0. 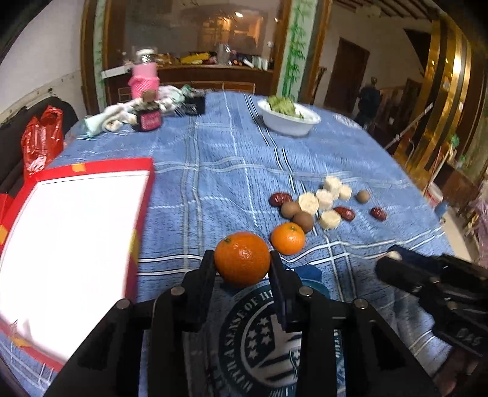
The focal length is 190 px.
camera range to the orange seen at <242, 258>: 0.100 metres
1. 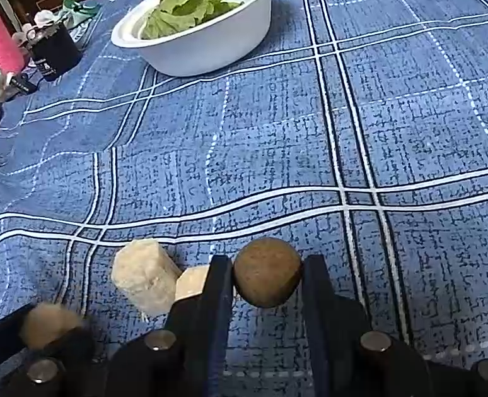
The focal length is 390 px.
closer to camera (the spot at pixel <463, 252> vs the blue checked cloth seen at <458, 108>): the spot at pixel <463, 252>
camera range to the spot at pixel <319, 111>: 0.230 metres
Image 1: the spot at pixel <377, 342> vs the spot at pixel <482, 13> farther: the spot at pixel <482, 13>
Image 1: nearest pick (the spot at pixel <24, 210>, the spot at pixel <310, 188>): the spot at pixel <310, 188>
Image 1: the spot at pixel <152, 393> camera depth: 0.064 metres
